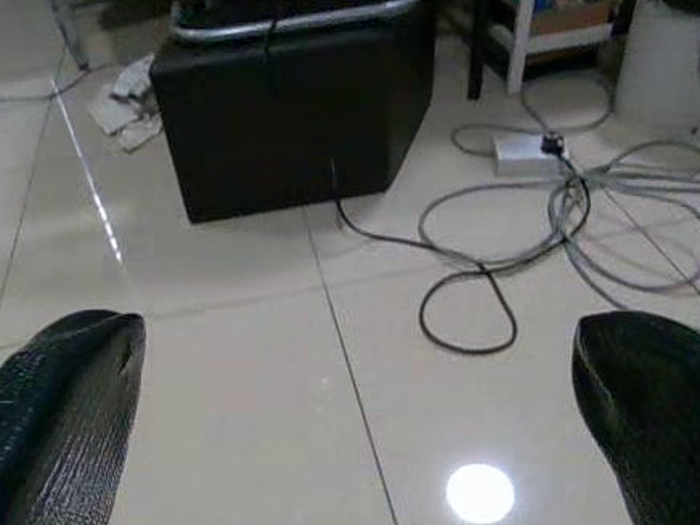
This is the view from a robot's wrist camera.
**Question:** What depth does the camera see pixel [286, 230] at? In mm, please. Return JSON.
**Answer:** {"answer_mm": 1125}

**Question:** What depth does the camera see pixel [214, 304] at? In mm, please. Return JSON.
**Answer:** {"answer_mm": 1003}

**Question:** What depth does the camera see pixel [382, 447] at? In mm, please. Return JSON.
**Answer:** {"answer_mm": 819}

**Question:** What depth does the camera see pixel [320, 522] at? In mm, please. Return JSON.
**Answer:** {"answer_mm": 750}

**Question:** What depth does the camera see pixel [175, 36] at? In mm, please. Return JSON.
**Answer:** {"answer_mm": 997}

